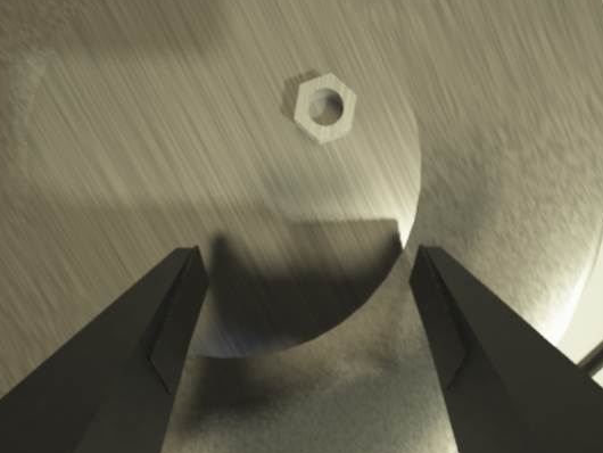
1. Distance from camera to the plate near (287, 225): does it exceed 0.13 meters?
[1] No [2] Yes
1
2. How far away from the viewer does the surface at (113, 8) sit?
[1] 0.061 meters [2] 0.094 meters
2
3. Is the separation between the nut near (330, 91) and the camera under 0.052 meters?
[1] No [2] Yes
1
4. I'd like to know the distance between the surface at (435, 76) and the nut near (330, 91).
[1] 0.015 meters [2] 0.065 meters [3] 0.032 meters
3
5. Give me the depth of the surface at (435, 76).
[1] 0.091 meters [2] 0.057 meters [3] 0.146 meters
1
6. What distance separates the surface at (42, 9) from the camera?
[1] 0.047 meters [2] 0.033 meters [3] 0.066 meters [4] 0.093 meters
4
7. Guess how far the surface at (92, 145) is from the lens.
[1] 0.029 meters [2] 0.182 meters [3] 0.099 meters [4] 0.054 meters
3
